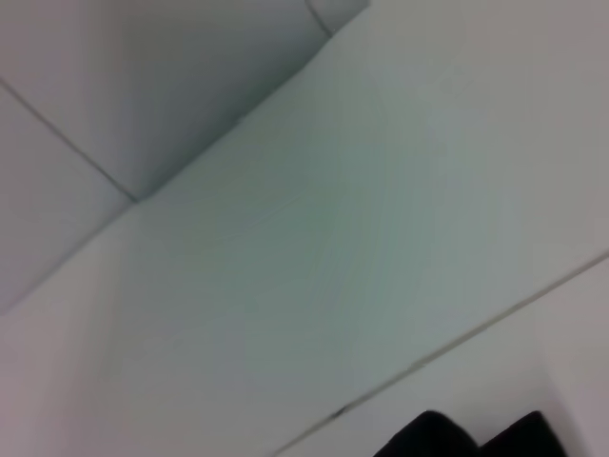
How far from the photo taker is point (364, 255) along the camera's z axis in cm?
42.8

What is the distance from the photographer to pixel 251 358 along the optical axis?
17.34 inches

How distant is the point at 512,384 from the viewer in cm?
27.7

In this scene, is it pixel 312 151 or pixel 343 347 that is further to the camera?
pixel 312 151

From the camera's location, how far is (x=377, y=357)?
350 mm

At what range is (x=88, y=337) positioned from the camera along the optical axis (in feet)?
2.334

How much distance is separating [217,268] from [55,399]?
0.254 metres

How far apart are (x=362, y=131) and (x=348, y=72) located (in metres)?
0.164

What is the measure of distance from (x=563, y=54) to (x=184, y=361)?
39.4cm

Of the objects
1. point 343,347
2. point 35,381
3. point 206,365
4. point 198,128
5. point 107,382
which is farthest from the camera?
point 198,128

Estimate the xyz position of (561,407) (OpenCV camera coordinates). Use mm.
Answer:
(109, 77, 253)

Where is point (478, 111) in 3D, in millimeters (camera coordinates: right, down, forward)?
(131, -92, 453)

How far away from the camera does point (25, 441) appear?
2.098 ft

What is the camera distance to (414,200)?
16.98 inches

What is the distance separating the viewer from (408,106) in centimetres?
53.9

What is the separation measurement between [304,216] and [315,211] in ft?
0.045

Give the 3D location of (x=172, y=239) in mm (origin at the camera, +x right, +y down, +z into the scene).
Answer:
(-176, 13, 740)

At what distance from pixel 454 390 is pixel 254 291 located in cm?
24.3

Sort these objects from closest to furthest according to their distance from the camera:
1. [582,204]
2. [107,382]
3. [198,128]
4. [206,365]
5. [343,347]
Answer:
1. [582,204]
2. [343,347]
3. [206,365]
4. [107,382]
5. [198,128]

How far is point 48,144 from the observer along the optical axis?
2.790 ft

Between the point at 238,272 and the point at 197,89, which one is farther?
the point at 197,89

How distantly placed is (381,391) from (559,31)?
31.4cm
